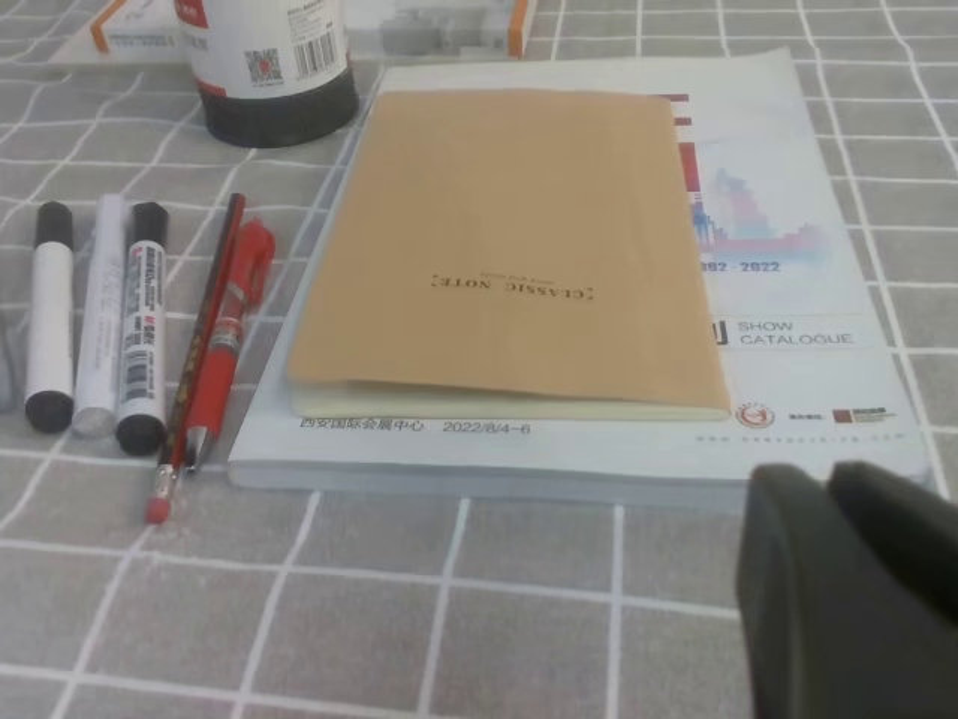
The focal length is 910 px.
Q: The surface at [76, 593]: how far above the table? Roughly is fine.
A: 0 cm
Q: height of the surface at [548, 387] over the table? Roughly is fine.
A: 2 cm
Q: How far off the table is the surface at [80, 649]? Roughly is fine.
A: 0 cm
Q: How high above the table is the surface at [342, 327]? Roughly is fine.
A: 3 cm
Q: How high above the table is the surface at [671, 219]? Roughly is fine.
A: 2 cm
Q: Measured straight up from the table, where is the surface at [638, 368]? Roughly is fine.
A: 2 cm
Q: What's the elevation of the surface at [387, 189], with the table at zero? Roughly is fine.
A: 3 cm
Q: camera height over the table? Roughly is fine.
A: 22 cm
